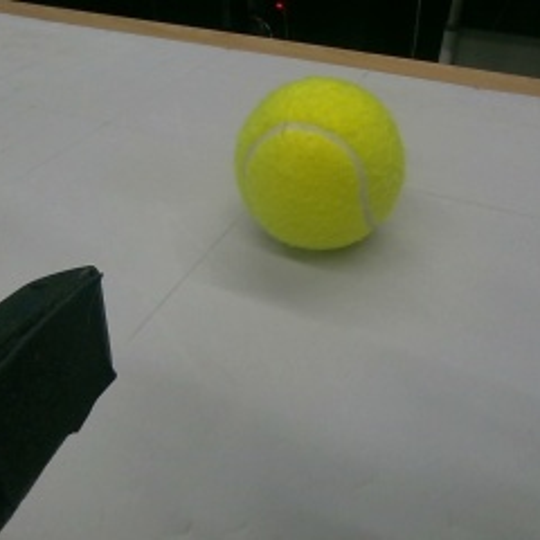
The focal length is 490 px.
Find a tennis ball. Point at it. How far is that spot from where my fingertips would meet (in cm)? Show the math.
Where the fingertips would meet: pixel (343, 298), depth ≈ 11.2 cm
Tennis ball: pixel (320, 156), depth ≈ 16.6 cm
Forward = object depth - fingertip depth = 16.6 - 11.2 = 5.4 cm
Right of the fingertips ≈ -0.4 cm
Down from the fingertips ≈ -4.5 cm
Total distance = √(forward² + right² + down²) = √(5.4² + (-0.4)² + (-4.5)²) = 7.0 cm
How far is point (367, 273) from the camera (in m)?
0.20
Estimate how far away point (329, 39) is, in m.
1.63
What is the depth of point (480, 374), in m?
0.16
